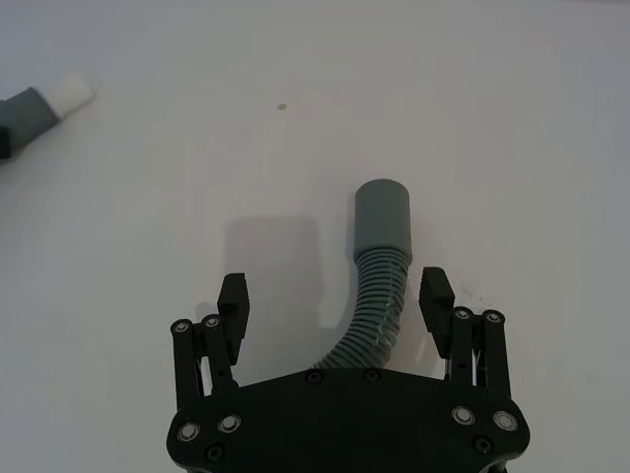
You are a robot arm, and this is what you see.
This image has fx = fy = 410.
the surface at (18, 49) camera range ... 0.304 meters
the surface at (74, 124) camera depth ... 0.264 meters
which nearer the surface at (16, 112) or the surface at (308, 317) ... the surface at (308, 317)
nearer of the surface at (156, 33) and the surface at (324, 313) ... the surface at (324, 313)
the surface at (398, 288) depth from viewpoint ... 0.174 meters
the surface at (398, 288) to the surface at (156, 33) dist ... 0.272 meters
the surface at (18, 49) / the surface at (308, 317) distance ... 0.303 meters
